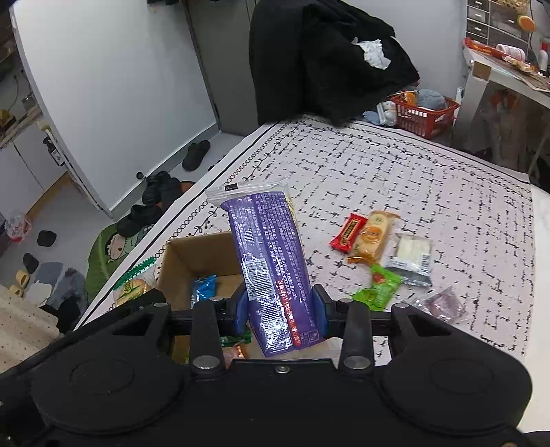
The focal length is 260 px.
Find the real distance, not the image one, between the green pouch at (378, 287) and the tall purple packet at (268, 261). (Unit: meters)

0.218

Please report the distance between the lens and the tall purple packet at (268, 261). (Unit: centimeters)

13.0

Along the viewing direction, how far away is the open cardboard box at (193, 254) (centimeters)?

34.1

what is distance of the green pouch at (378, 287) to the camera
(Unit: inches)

11.7

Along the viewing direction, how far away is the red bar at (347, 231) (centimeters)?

38.1

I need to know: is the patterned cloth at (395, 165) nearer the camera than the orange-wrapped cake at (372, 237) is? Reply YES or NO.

NO

